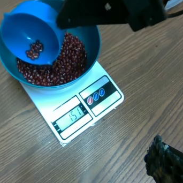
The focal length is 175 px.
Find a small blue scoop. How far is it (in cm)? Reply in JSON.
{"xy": [30, 32], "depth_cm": 24.4}
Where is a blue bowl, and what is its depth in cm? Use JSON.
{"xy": [94, 46], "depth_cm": 30.1}
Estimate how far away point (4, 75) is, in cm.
36.6
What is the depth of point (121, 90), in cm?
36.0
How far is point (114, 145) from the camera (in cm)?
32.3
